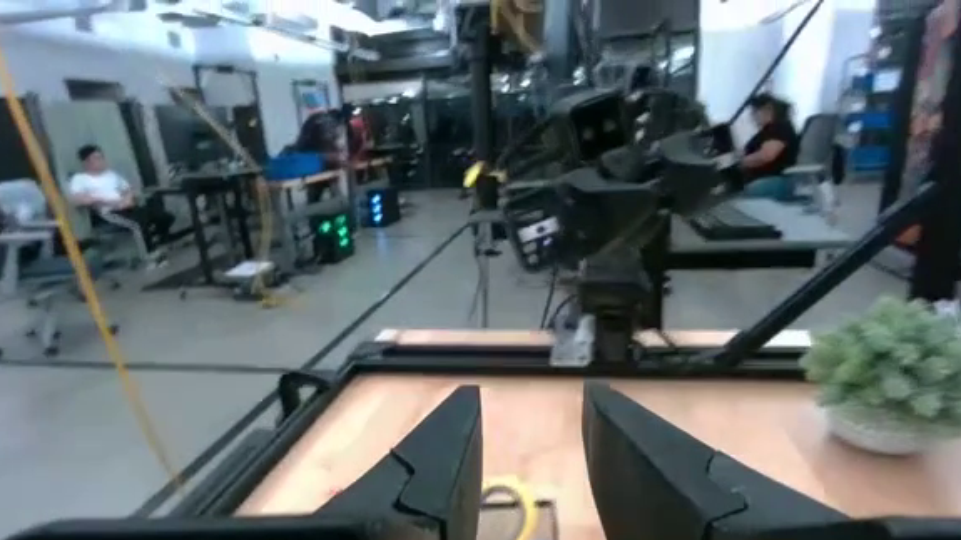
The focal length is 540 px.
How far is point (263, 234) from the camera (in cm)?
434.2
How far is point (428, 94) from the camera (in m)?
5.20
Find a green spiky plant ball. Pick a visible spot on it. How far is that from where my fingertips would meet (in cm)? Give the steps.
Where the fingertips would meet: pixel (531, 401), depth ≈ 11.0 cm
Green spiky plant ball: pixel (901, 370), depth ≈ 47.1 cm
Ahead = object depth - fingertip depth = 47.1 - 11.0 = 36.1 cm
Right of the fingertips ≈ 36.0 cm
Down from the fingertips ≈ 3.7 cm
Total distance = √(ahead² + right² + down²) = √(36.1² + 36.0² + 3.7²) = 51.1 cm
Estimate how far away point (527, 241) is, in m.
0.39
